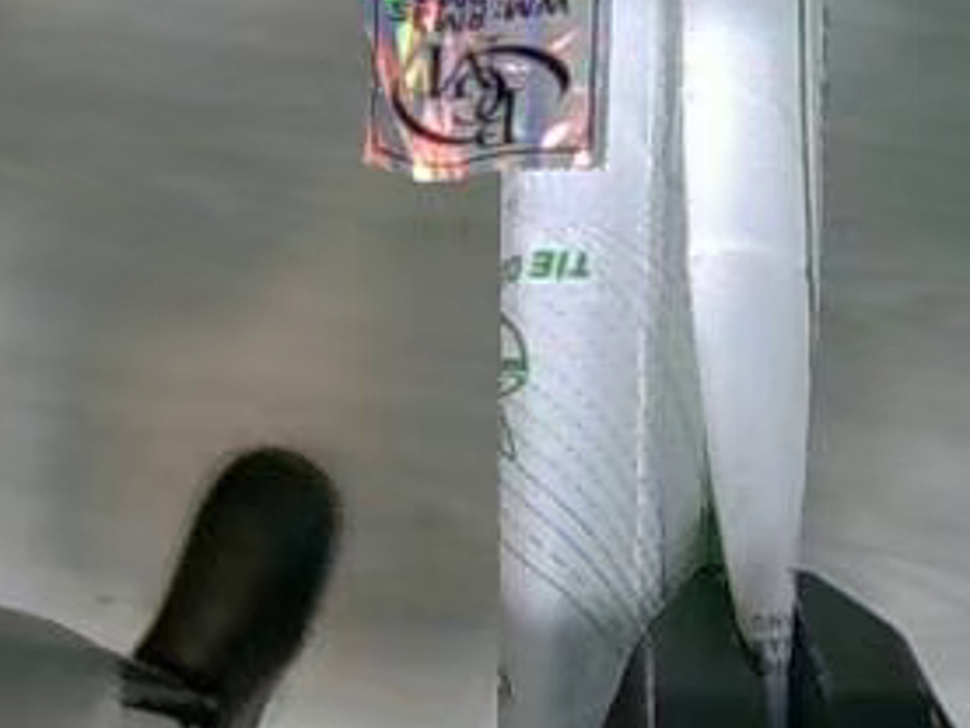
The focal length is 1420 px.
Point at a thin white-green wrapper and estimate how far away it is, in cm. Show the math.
Position in the image: (604, 477)
Opposite edges: (507, 285), (686, 282)
Apparent span = √((686 - 507)² + (285 - 282)²) = 179 px
Physical span ≈ 1.4 cm
Depth = focal length · physical span / apparent span = 1420 · 1.4 / 179 = 11.1 cm
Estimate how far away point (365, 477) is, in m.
0.640
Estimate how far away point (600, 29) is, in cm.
10.9
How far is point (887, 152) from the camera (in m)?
0.612
